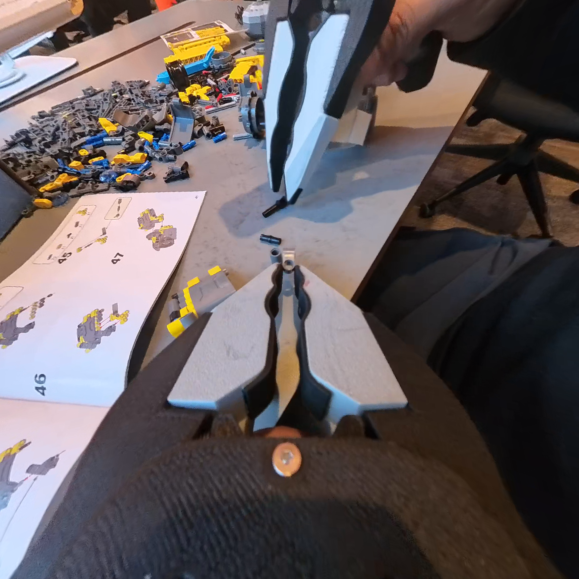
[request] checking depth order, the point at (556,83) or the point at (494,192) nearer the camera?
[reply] point at (556,83)
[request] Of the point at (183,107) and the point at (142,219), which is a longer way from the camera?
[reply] point at (183,107)
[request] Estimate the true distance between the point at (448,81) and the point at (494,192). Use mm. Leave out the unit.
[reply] 1104
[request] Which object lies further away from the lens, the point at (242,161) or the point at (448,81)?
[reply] point at (448,81)
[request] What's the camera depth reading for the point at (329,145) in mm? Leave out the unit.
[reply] 177
